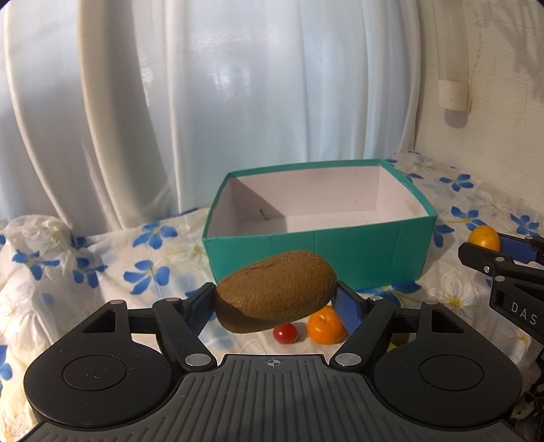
Compute the depth of the small orange fruit at (323, 326) in camera coordinates.
A: 14.1 cm
B: 25.2 cm
Answer: B
Distance of the teal box from the lens?
A: 10.1 cm
B: 21.9 cm
C: 47.5 cm
Answer: C
How long is the brown fuzzy kiwi physically?
A: 3.6 cm
B: 6.6 cm
Answer: B
How wide does the brown fuzzy kiwi measure?
A: 3.5 cm
B: 5.8 cm
C: 2.2 cm
Answer: A
